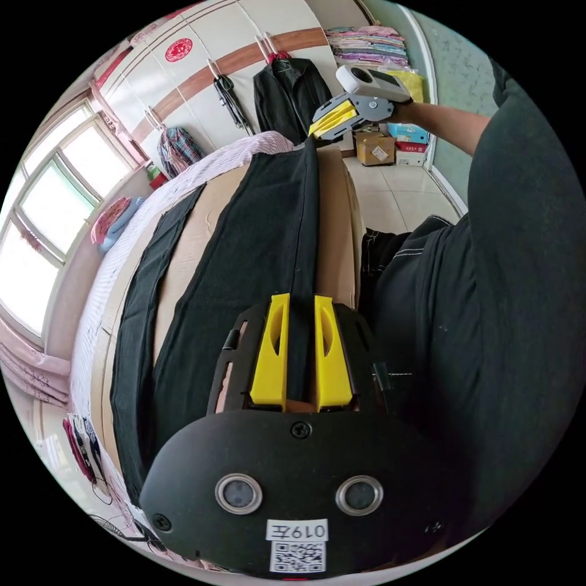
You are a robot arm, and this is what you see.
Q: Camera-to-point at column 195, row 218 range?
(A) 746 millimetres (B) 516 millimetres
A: B
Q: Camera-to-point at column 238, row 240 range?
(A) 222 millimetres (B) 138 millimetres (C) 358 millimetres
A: C
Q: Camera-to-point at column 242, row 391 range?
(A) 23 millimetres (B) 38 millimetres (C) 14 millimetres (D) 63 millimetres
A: D
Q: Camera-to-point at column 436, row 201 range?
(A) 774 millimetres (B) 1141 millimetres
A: B
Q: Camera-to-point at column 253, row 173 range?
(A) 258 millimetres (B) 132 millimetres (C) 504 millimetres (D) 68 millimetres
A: C
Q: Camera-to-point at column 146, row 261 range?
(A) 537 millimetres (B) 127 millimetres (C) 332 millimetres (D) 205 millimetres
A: A
